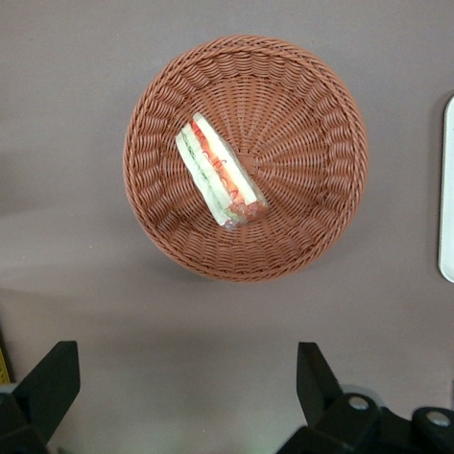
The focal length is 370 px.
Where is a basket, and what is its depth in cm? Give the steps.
Pixel: (313, 119)
Edges: (245, 35), (245, 281)
Apparent span = 281 - 35 = 246 px
Actual span: about 29.1 cm
Distance = focal length * actual span / apparent span = 370 * 29.1 / 246 = 43.8 cm
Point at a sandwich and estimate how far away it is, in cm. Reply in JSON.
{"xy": [222, 177], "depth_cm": 40.2}
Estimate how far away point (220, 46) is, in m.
0.411
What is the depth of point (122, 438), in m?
0.624
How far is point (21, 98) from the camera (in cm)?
48.8
